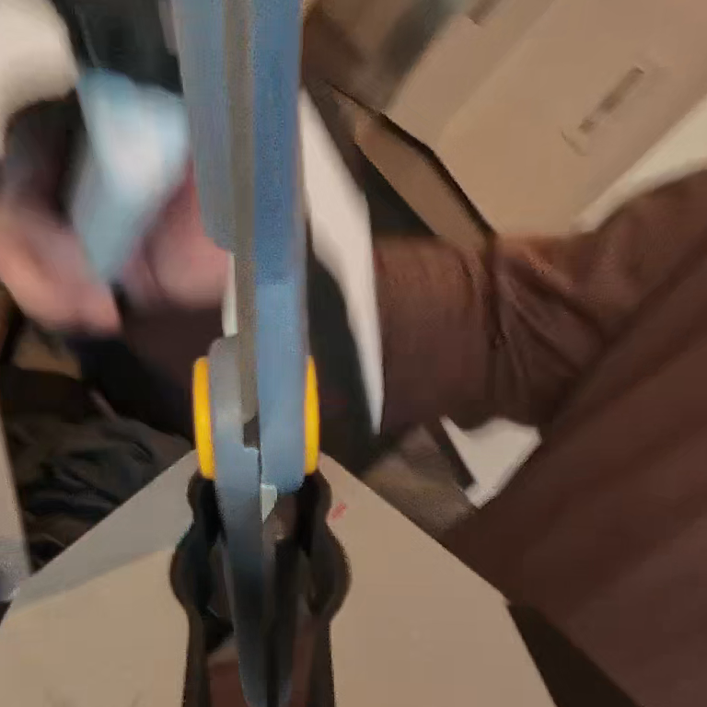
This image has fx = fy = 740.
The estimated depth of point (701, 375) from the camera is 0.34 m.
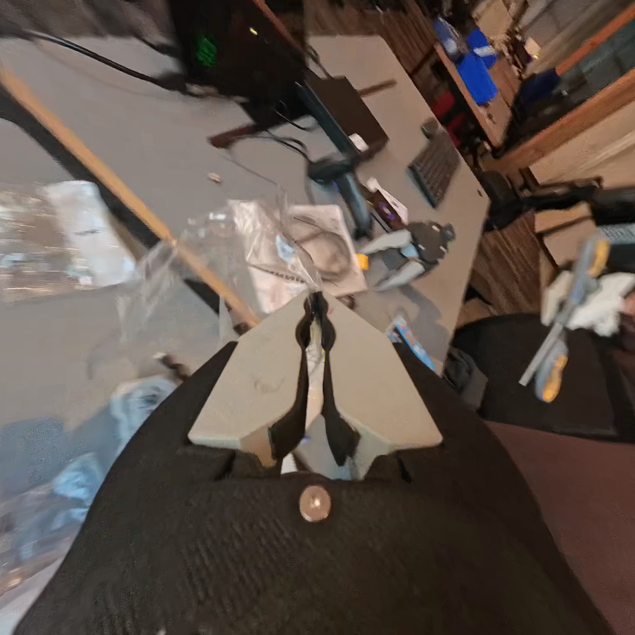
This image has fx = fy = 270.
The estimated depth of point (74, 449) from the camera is 0.28 m.
